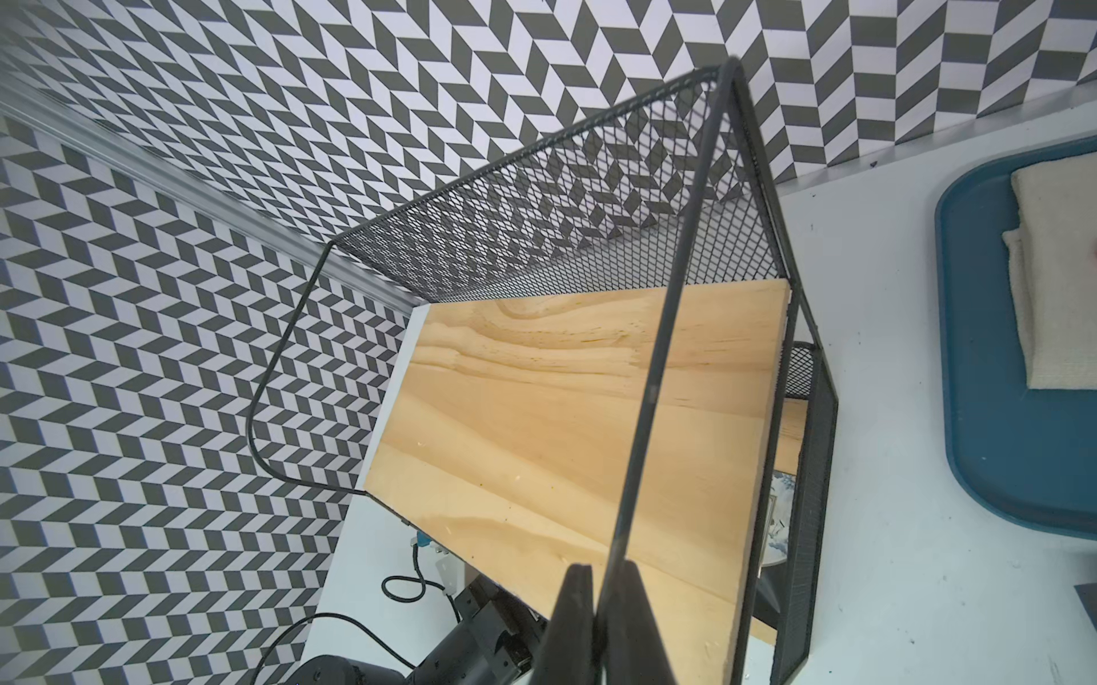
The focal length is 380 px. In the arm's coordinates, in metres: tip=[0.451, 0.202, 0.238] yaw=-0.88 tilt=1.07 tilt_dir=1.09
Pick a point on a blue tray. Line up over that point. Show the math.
Blue tray: pixel (1019, 434)
Spot straight below the gripper: (673, 573)
Error right in the image ≈ 0.152 m
Error up in the image ≈ 0.071 m
Image right, in the arm's axes = (cos(yaw), sin(yaw)) = (cos(-0.88), sin(-0.88)) = (0.637, -0.771)
Image up, in the arm's axes = (-sin(yaw), cos(yaw)) = (0.771, 0.637)
Move = error right × image right + error up × image up = 0.152 × (0.637, -0.771) + 0.071 × (0.771, 0.637) = (0.152, -0.072) m
Target = tip + move = (0.451, 0.202) + (0.152, -0.072) = (0.603, 0.130) m
Length of the move = √(0.152² + (-0.072)²) = 0.168 m
Already lined up (within 0.02 m)? 0.168 ≥ 0.02, so no
